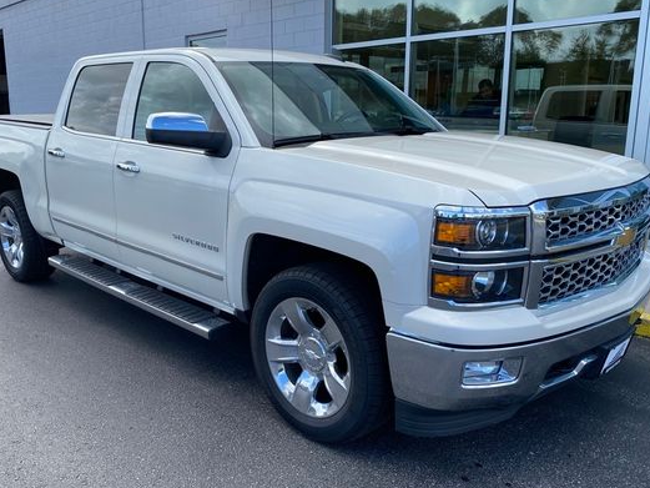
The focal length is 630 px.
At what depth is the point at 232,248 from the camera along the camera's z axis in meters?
3.43

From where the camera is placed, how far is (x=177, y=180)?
374 cm

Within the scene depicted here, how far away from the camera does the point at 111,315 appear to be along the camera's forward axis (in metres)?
5.20

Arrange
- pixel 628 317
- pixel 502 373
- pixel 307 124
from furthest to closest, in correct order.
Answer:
pixel 307 124
pixel 628 317
pixel 502 373

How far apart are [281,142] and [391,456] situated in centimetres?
173

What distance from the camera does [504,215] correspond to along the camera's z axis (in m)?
2.53

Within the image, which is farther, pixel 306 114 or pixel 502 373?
pixel 306 114

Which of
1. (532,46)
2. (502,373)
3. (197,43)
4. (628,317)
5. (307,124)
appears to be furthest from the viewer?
(197,43)

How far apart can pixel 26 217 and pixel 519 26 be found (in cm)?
631

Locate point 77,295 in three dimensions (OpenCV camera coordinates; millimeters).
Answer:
(-2263, 468, 5708)

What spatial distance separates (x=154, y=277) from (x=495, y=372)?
2.43 meters

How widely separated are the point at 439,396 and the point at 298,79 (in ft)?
7.54

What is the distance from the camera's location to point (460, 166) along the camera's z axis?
2890mm

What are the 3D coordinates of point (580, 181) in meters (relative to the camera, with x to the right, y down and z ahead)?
(1.16, -0.28, 2.89)

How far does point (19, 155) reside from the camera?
18.0ft

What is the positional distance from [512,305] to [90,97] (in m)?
3.69

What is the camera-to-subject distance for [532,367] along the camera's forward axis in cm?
263

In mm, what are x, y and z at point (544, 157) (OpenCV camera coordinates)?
(1123, -441, 3253)

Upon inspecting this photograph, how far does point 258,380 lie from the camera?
12.3 ft

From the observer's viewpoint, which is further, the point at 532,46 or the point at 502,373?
the point at 532,46

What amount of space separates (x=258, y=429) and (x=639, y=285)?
2117 mm

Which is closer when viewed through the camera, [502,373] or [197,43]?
[502,373]

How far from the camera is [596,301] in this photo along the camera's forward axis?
2.96 meters
